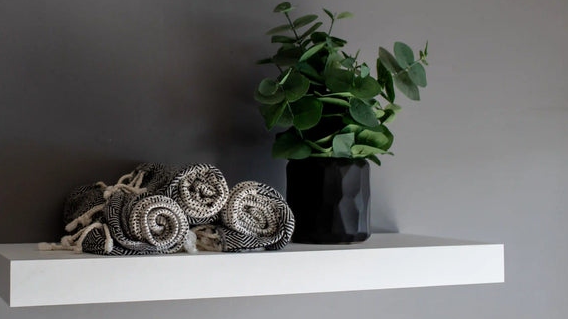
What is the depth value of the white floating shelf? about 4.4 feet
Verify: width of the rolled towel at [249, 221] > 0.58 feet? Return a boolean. false
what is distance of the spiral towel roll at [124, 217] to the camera about 4.4 feet
